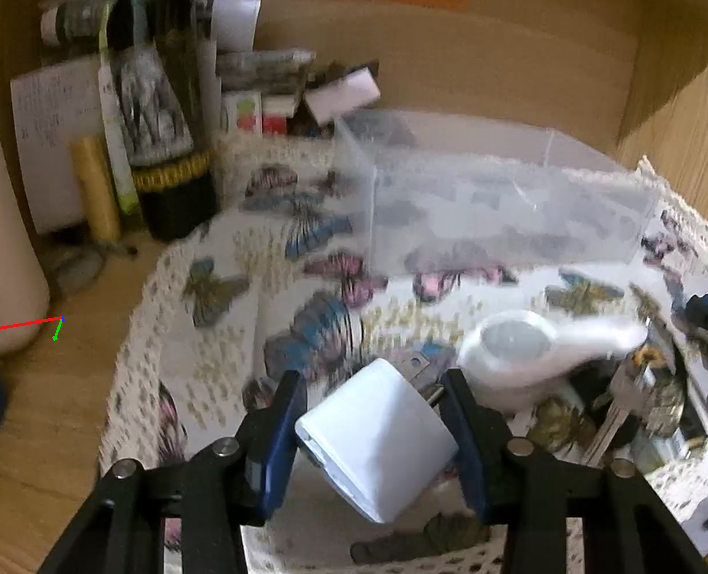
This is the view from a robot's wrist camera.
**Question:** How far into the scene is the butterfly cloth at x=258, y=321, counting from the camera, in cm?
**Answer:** Roughly 18.5 cm.

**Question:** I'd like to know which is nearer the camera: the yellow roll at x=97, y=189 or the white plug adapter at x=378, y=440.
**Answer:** I'd say the white plug adapter.

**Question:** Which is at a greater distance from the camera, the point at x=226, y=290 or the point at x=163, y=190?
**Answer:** The point at x=163, y=190 is the more distant one.

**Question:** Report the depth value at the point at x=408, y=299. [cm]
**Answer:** Somewhere near 20.5 cm.

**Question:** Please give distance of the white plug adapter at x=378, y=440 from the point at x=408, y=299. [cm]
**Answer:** Around 12.8 cm.

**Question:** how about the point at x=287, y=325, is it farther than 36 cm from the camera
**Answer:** No

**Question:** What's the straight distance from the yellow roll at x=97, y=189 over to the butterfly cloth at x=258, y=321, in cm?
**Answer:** 21.0 cm

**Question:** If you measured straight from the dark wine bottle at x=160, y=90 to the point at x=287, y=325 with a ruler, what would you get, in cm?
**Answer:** About 18.6 cm.

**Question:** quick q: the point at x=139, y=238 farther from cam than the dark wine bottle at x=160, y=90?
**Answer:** Yes

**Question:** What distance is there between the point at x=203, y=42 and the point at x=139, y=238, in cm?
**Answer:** Around 17.4 cm, point to point.

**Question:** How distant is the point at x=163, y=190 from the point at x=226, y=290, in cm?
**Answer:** roughly 10.7 cm

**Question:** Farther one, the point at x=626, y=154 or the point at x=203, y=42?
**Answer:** Looks like the point at x=626, y=154.

